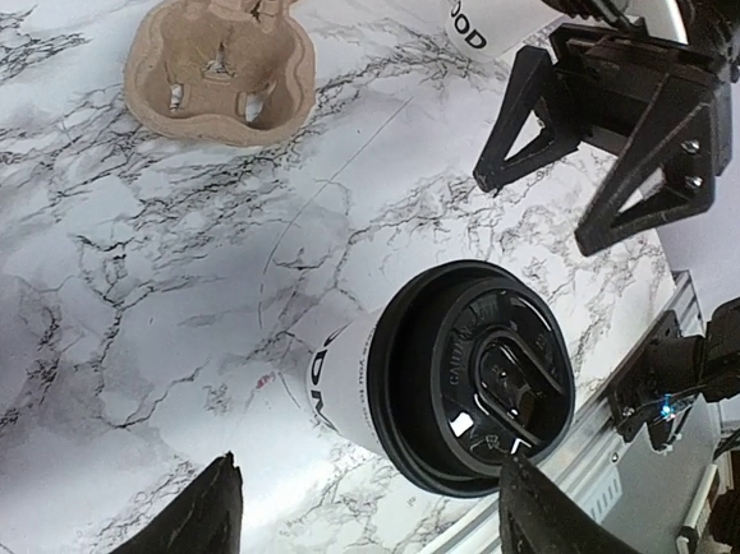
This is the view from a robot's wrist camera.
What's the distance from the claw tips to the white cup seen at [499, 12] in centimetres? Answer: The distance separating the white cup seen at [499, 12] from the fingertips is 36.3 centimetres.
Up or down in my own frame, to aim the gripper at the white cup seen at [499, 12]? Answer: To aim directly at the white cup seen at [499, 12], the end effector must shift, in its own frame, up.
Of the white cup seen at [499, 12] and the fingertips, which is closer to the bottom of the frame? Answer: The fingertips are closer to the bottom edge than the white cup seen at [499, 12].
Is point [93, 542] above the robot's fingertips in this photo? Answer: No.
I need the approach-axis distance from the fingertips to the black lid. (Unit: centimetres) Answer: Moving straight along its axis, the tool tip reaches the level of the black lid after 4.0 centimetres.
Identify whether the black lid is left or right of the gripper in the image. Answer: In the photo, the black lid is found to the right of the gripper.
